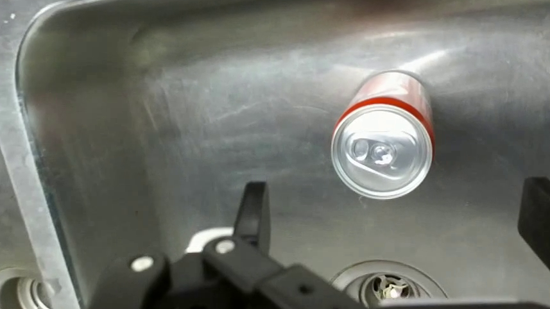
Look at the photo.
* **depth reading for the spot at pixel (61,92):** 30.0 cm
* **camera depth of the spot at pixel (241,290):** 10.1 cm
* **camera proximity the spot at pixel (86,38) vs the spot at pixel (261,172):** The spot at pixel (86,38)
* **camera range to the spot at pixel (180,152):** 38.3 cm
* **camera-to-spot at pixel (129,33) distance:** 34.6 cm
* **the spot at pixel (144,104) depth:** 37.0 cm
